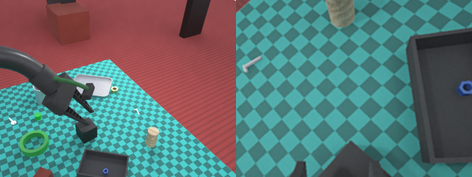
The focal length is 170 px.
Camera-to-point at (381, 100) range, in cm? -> roughly 23.7 cm
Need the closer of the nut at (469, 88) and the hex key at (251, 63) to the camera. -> the nut
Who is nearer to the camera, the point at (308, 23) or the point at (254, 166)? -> the point at (254, 166)
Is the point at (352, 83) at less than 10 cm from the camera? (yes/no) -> no
